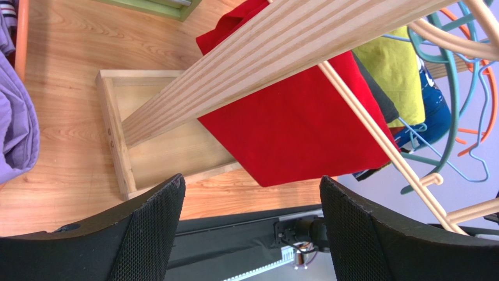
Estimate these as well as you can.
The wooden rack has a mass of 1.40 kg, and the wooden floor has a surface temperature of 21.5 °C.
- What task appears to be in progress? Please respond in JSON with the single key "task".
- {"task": "handling laundry at a drying rack"}
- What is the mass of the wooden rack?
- The mass of the wooden rack is 1.40 kg.
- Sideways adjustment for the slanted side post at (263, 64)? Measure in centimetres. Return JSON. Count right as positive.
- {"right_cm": 0.8}
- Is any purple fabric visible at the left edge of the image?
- Yes, purple fabric is visible at the left edge of the image.
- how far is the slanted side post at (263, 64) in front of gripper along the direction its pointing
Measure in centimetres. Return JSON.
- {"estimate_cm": 8.1}
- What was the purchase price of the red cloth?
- The purchase price of the red cloth cannot be determined from the photo.
